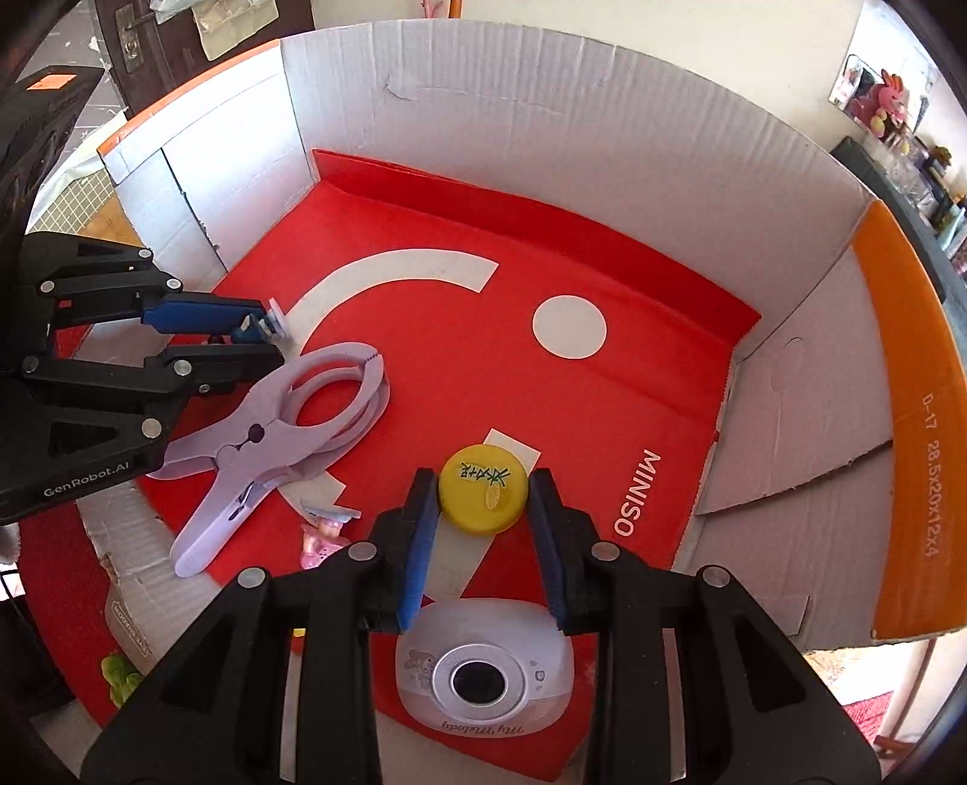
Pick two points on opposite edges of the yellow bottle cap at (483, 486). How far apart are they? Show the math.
Physical span ≈ 2.9 cm
Endpoints: (483, 444), (483, 535)
Apparent span = 535 - 444 = 91 px
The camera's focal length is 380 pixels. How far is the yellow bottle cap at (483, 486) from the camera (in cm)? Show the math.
Depth = focal length × physical span / apparent span = 380 × 2.9 / 91 = 12.1 cm
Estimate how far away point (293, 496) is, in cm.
12.1
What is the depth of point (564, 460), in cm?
13.0
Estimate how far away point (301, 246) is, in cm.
17.2
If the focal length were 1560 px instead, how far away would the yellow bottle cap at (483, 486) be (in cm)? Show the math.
Depth = focal length × physical span / apparent span = 1560 × 2.9 / 91 = 49.7 cm
